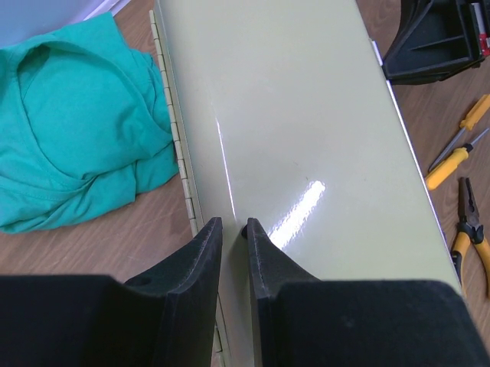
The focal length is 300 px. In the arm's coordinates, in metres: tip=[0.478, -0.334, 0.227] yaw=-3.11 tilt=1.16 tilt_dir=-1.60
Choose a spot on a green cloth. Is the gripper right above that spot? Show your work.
Green cloth: pixel (86, 134)
Spot straight below the gripper: (233, 225)
Error right in the picture: about -0.139 m
Error up in the picture: about 0.113 m
Picture right, in the arm's axes = (cos(yaw), sin(yaw)) = (cos(-3.11), sin(-3.11)) = (-1.000, -0.032)
Picture up, in the arm's axes = (-sin(yaw), cos(yaw)) = (0.032, -1.000)
Move = error right * picture right + error up * picture up = -0.139 * (-1.000, -0.032) + 0.113 * (0.032, -1.000) = (0.143, -0.109) m
Goal = tip + move = (0.478, -0.334) + (0.143, -0.109) = (0.621, -0.443) m
Distance to move = sqrt(0.143^2 + (-0.109)^2) = 0.180 m
Lined up (within 0.02 m)? 0.180 >= 0.02, so no
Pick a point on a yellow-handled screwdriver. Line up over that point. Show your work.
Yellow-handled screwdriver: pixel (448, 166)
Spot straight below the gripper: (233, 225)
Error right in the picture: about 0.304 m
Error up in the picture: about 0.112 m
Picture right, in the arm's axes = (cos(yaw), sin(yaw)) = (cos(-3.11), sin(-3.11)) = (-1.000, -0.032)
Picture up, in the arm's axes = (-sin(yaw), cos(yaw)) = (0.032, -1.000)
Move = error right * picture right + error up * picture up = 0.304 * (-1.000, -0.032) + 0.112 * (0.032, -1.000) = (-0.300, -0.122) m
Goal = tip + move = (0.478, -0.334) + (-0.300, -0.122) = (0.178, -0.456) m
Distance to move = sqrt((-0.300)^2 + (-0.122)^2) = 0.324 m
Lined up to begin with (within 0.02 m)? 0.324 >= 0.02, so no
